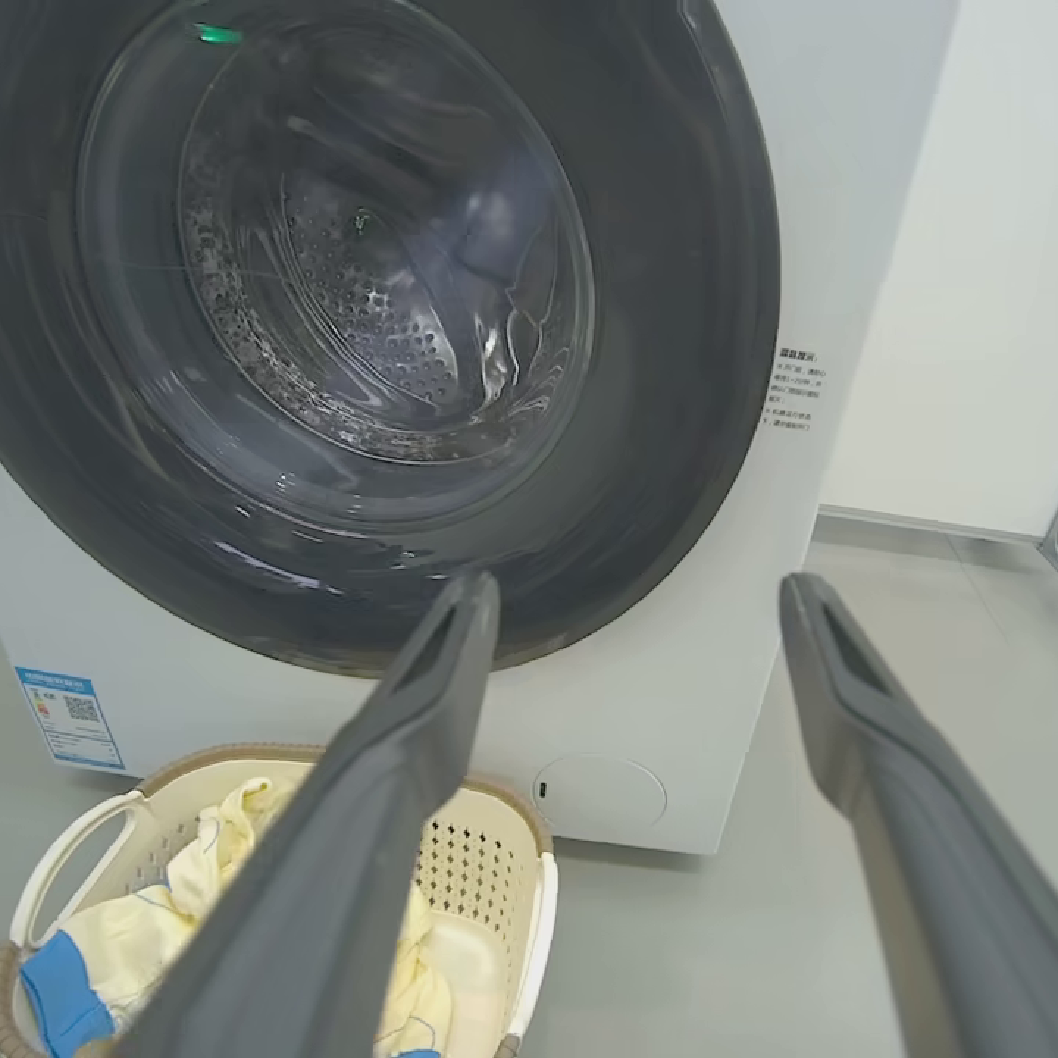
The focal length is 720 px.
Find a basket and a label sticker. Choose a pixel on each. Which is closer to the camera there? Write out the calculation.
Basket: pixel (487, 864), depth: about 53.7 cm
Label sticker: pixel (794, 394), depth: about 39.9 cm
Compare the depths: 39.9 < 53.7
Closer to the camera: label sticker
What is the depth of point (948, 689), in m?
0.899
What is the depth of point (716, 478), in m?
0.374
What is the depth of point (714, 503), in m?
0.383
